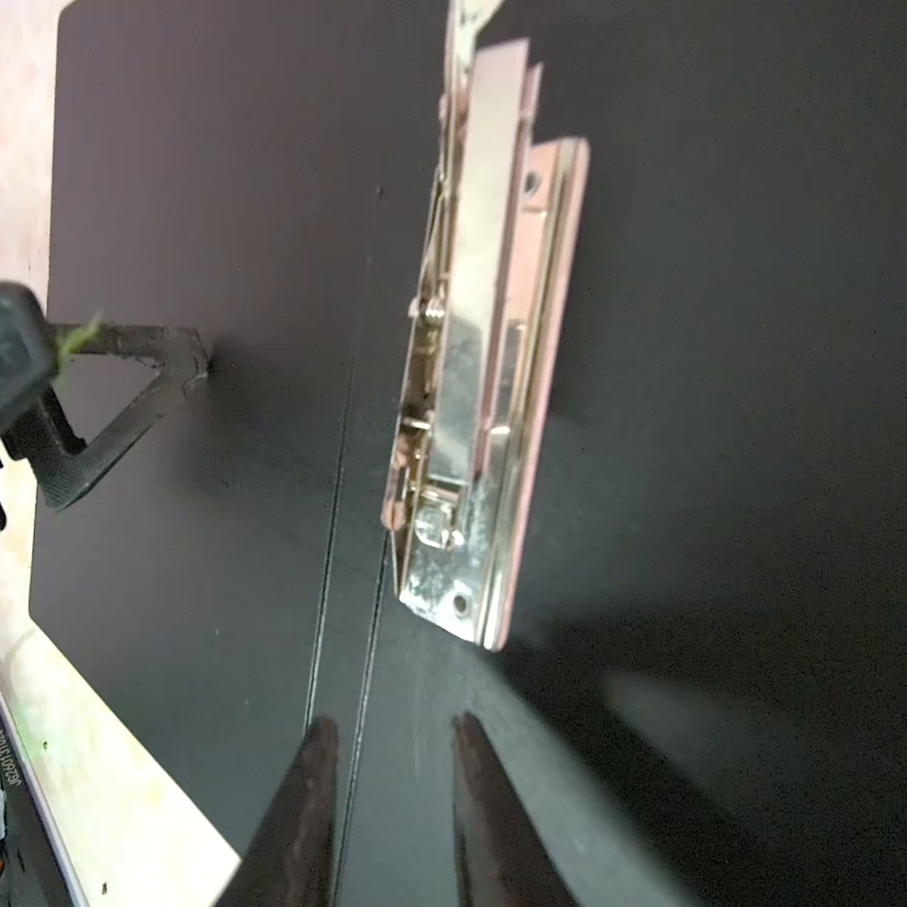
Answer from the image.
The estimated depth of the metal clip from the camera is 0.097 metres.
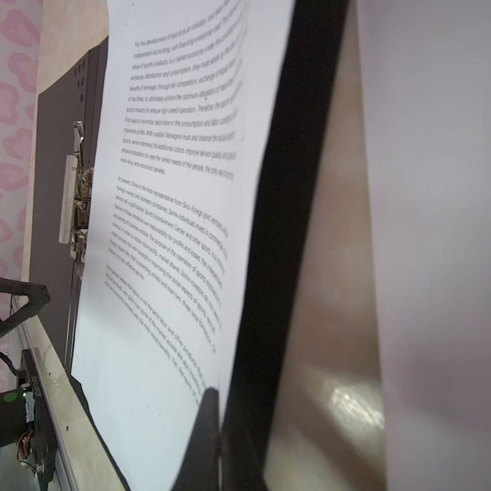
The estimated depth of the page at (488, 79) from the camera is 0.062 metres.
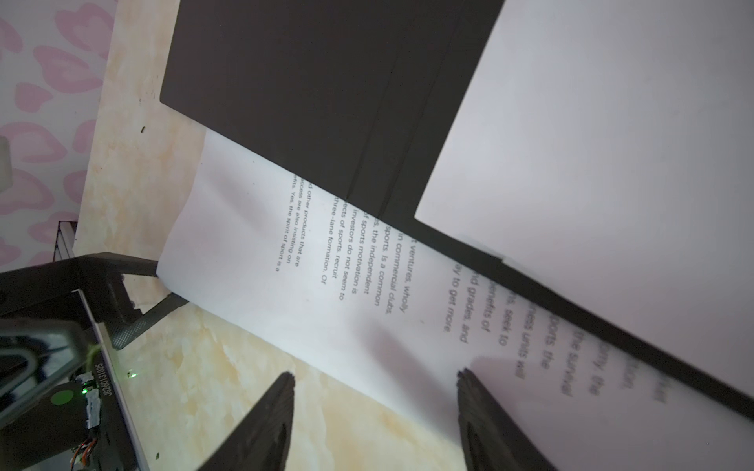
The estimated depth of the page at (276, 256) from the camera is 0.147 metres.
